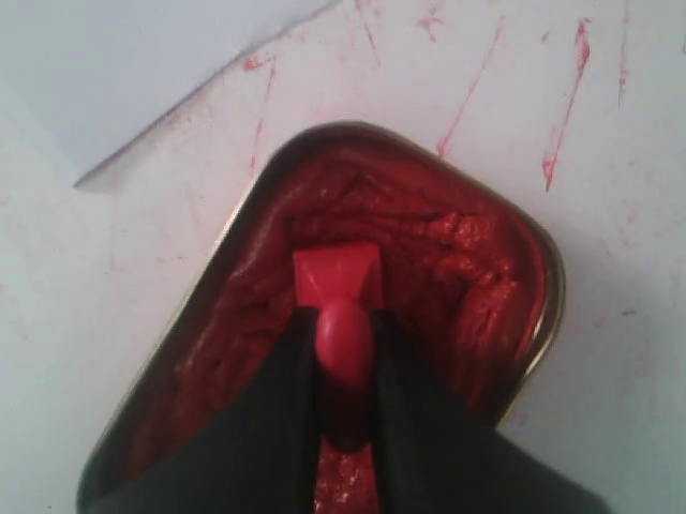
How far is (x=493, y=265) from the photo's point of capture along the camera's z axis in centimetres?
13.9

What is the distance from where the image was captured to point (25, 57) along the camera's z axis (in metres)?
0.140

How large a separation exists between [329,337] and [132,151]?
82 millimetres

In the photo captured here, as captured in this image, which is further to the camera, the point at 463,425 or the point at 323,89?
the point at 323,89

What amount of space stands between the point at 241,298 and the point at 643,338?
4.51 inches

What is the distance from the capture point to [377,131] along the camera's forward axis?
0.447ft

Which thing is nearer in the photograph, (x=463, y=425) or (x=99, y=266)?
(x=463, y=425)

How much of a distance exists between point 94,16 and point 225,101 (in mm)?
40

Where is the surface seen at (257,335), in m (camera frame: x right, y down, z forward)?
(-0.023, 0.027, 0.143)

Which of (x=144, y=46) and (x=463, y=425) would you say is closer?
(x=463, y=425)

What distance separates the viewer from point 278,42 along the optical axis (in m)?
0.142

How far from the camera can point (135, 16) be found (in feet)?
0.459

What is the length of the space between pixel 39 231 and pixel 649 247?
169mm

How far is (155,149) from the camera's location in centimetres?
14.4

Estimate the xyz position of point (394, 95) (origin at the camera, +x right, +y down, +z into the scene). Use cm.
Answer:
(1.4, -3.8, 14.4)

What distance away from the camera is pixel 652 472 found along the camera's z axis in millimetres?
157

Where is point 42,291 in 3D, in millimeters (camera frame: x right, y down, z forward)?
(-82, 16, 147)

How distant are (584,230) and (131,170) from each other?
127 mm

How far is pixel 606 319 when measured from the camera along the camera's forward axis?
0.499 feet

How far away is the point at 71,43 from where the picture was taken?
0.140 m

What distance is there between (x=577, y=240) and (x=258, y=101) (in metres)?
0.097
